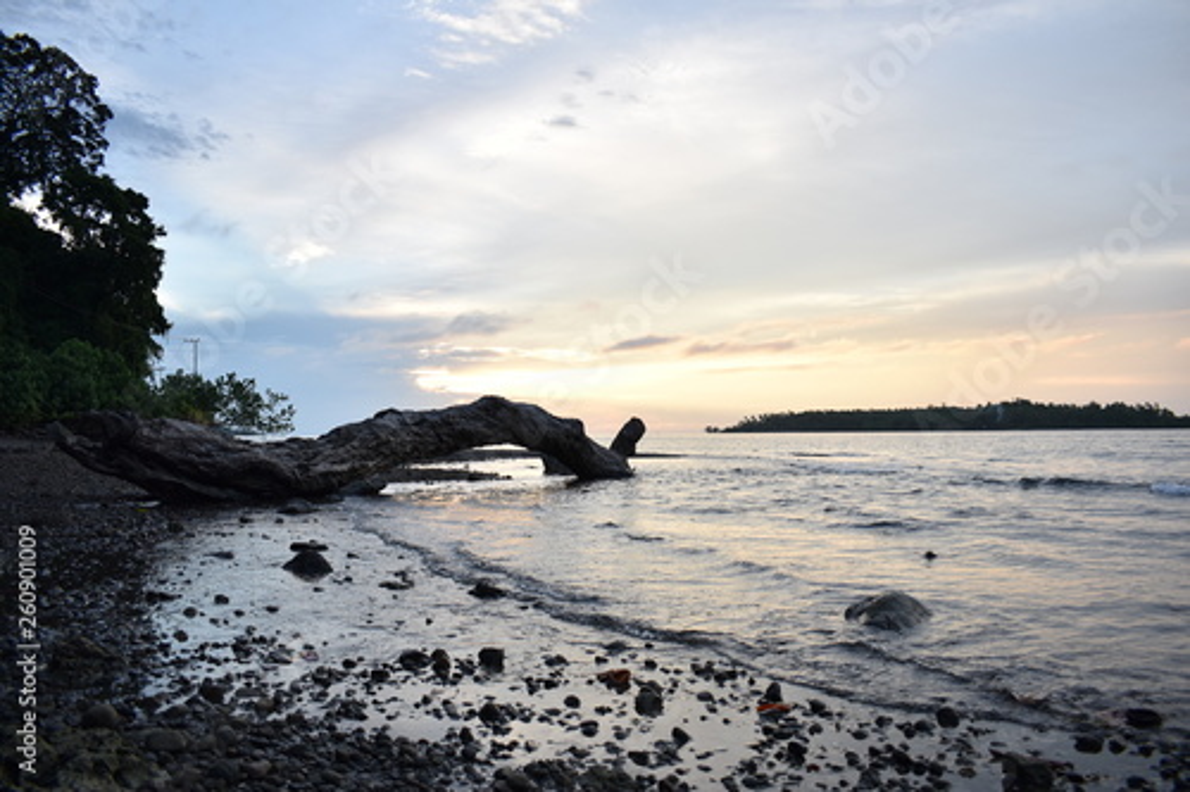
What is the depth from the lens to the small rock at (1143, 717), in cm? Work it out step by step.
Opposite edges: (1124, 718), (1163, 718)
True size across the line of sight ≈ 26.7 cm
Size in the image = 1163 - 1124 = 39 px
Focal length ≈ 770 px
Depth = focal length * true size / size in the image = 770 * 26.7 / 39 = 527.2 cm
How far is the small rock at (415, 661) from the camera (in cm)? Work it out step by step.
Opposite edges: (396, 660), (431, 660)
True size across the line of sight ≈ 29.1 cm
Size in the image = 431 - 396 = 35 px
Depth = focal length * true size / size in the image = 770 * 29.1 / 35 = 640.2 cm
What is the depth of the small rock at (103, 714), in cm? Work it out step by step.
Opposite edges: (82, 716), (120, 716)
True size across the line of sight ≈ 22.8 cm
Size in the image = 120 - 82 = 38 px
Depth = focal length * true size / size in the image = 770 * 22.8 / 38 = 462.0 cm
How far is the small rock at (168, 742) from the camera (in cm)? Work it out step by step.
Opposite edges: (144, 738), (188, 743)
True size across the line of sight ≈ 24.6 cm
Size in the image = sqrt((188 - 144)^2 + (743 - 738)^2) = 44 px
Depth = focal length * true size / size in the image = 770 * 24.6 / 44 = 430.5 cm
